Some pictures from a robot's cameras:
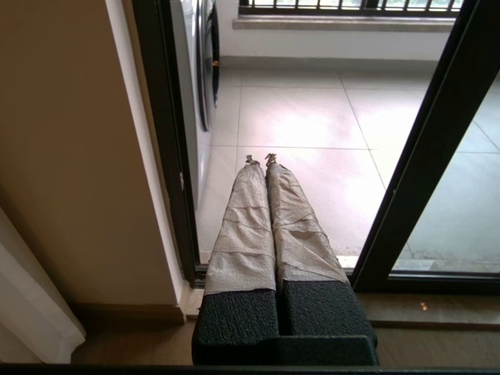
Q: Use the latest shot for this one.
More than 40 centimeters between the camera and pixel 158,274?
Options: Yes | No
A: Yes
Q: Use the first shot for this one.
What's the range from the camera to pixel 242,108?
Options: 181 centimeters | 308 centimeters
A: 181 centimeters
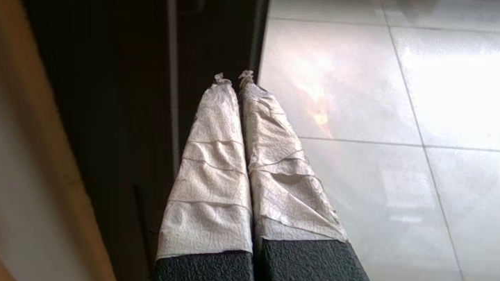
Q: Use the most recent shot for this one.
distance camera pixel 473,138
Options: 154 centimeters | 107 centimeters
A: 154 centimeters
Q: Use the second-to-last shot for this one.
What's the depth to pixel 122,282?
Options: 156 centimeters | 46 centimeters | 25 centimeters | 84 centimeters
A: 84 centimeters
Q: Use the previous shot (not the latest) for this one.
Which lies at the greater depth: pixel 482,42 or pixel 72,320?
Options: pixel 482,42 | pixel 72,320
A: pixel 72,320
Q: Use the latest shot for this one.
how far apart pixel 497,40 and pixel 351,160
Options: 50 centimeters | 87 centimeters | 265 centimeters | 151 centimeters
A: 87 centimeters
